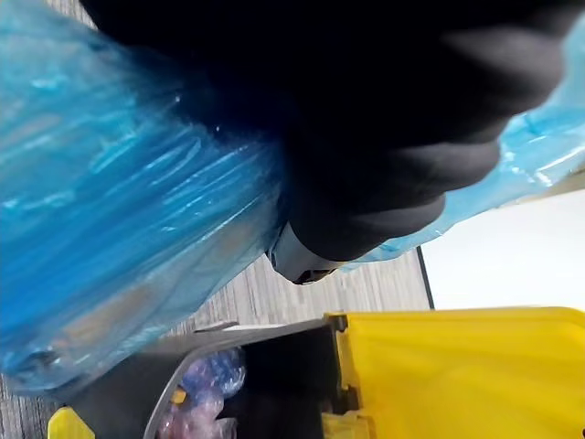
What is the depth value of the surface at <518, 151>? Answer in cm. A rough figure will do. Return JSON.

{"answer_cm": 9}

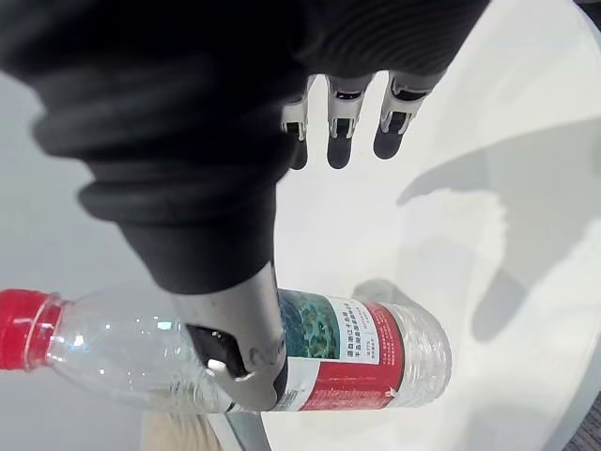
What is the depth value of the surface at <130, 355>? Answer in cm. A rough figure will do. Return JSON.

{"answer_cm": 10}

